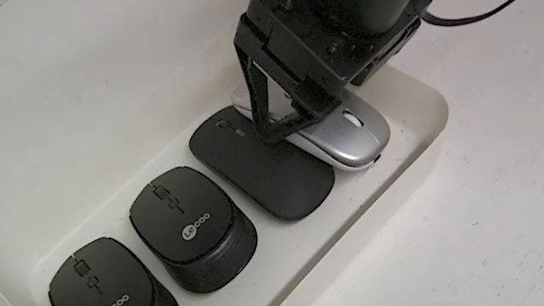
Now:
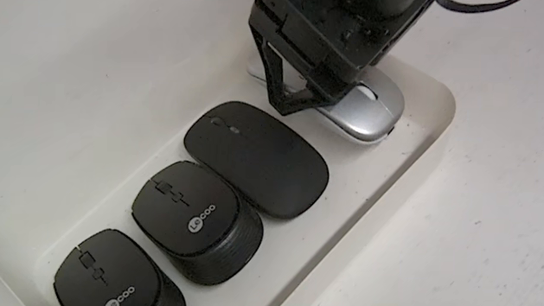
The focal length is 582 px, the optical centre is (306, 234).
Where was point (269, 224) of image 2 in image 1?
[265, 230]
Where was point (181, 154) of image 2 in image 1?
[182, 158]
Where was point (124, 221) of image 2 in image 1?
[120, 228]
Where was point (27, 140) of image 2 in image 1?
[27, 146]
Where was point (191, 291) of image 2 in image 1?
[185, 299]
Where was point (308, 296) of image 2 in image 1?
[307, 299]
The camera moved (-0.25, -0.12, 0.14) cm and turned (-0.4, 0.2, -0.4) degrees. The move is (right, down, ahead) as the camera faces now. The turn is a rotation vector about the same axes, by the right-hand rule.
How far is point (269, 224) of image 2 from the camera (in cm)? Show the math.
Same point in image 1: (265, 230)
Lens distortion: small
Without the rotation = (265, 230) rotated by (0.4, -0.2, 0.4) degrees = (263, 226)
Disparity in x = 263 - 269 = -6 px, too small to triangulate
Depth ≈ 38.3 cm
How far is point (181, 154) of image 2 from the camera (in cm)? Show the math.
Same point in image 1: (182, 158)
Lens distortion: small
Without the rotation = (182, 158) rotated by (0.4, -0.2, 0.4) degrees = (180, 153)
Disparity in x = 180 - 181 = -1 px, too small to triangulate
Depth ≈ 42.4 cm
